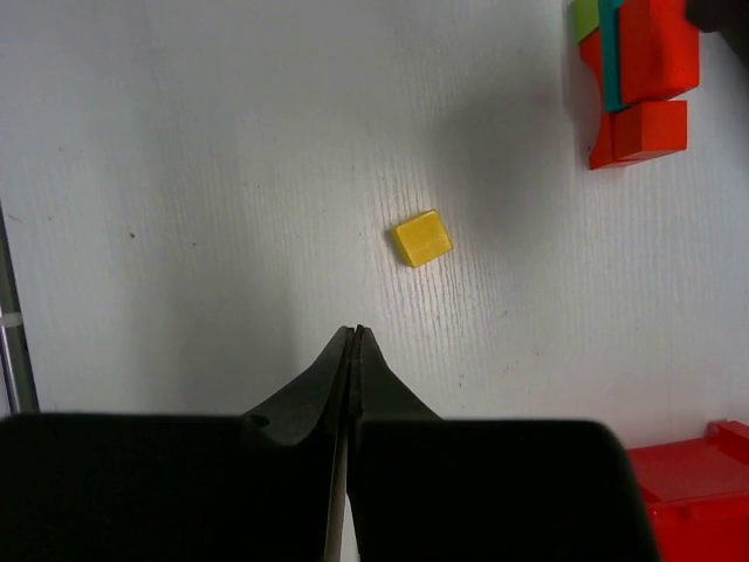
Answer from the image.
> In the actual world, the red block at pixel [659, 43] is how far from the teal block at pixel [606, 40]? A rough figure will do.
3 centimetres
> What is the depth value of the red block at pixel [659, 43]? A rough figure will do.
22 centimetres
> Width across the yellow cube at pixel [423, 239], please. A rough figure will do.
3 centimetres
